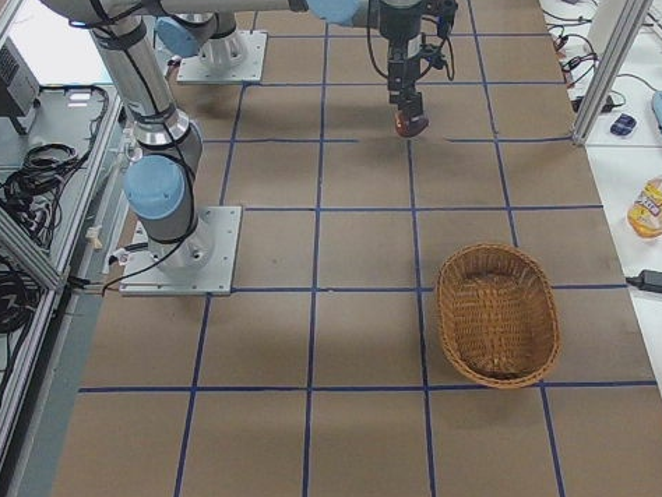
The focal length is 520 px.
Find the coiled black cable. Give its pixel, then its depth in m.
(6, 305), 1.997 m
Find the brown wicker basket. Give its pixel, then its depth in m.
(499, 314), 1.122 m
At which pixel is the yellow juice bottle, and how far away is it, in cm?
(655, 208), 126.9 cm
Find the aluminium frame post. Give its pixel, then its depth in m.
(633, 18), 1.104 m
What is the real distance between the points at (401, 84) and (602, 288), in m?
0.65
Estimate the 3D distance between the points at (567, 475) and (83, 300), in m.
1.96
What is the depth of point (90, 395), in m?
1.06
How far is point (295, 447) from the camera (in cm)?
100.3
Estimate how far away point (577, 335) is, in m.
1.12
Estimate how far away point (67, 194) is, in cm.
219.3
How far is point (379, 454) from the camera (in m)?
1.00
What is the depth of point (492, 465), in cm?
98.3
